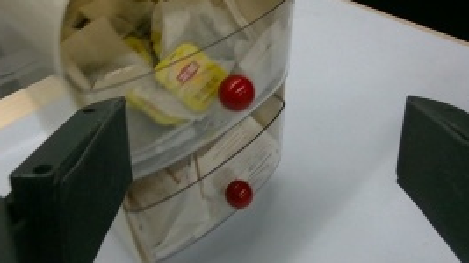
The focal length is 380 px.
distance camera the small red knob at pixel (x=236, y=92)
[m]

About 0.173 meters.

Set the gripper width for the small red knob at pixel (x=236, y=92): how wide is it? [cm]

About 1.6 centimeters.

